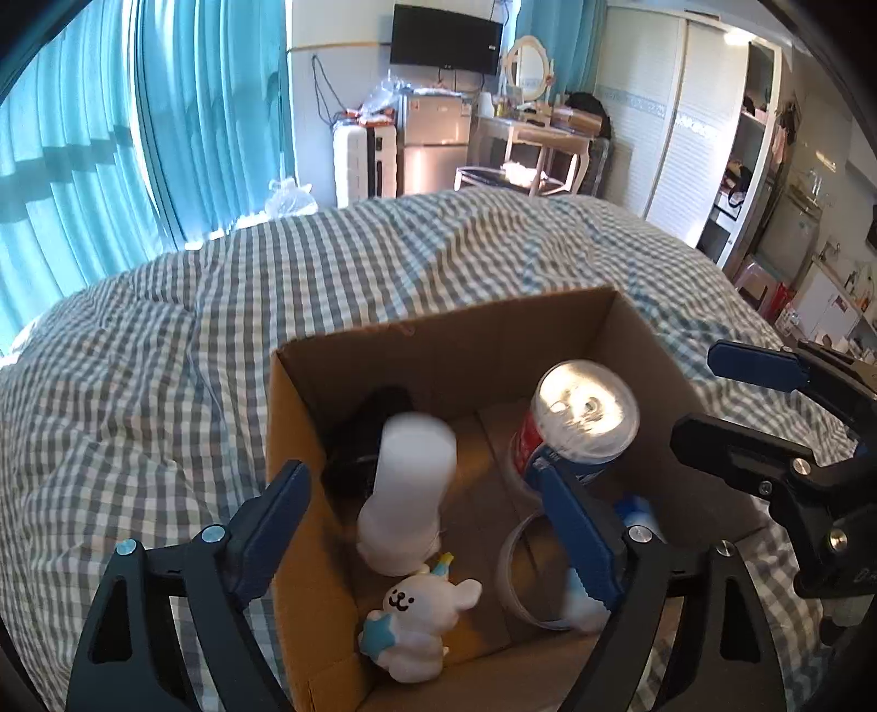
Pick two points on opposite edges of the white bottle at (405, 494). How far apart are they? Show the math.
True size ≈ 3.2 cm
Edge pixels: (373, 488), (440, 502)
Apparent size = √((440 − 373)² + (502 − 488)²) = 68 px
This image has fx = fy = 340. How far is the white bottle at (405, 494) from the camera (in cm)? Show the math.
Distance = focal length × true size / apparent size = 340 × 3.2 / 68 = 16.0 cm
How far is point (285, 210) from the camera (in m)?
1.288
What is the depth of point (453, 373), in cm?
21.6
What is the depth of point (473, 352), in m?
0.207
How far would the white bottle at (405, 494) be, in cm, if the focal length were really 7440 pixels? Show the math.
Distance = focal length × true size / apparent size = 7440 × 3.2 / 68 = 350.1 cm
